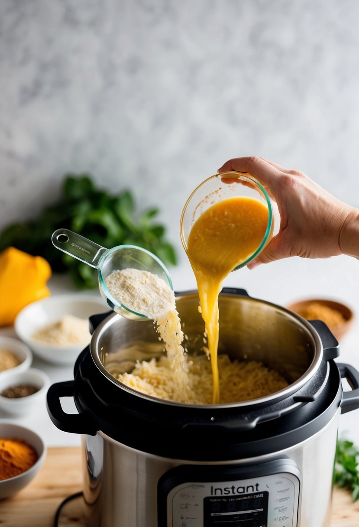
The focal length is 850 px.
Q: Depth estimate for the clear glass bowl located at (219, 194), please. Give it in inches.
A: I'd say 32.1 in.
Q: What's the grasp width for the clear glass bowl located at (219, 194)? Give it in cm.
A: The clear glass bowl located at (219, 194): about 9.3 cm.
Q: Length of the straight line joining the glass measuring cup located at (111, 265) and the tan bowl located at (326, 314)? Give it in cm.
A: Close to 36.3 cm.
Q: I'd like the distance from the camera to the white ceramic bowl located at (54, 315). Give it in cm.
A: 118.3 cm, roughly.
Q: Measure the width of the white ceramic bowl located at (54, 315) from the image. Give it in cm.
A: That'd be about 12.0 cm.
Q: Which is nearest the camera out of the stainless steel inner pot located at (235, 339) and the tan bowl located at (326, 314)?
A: Should be the stainless steel inner pot.
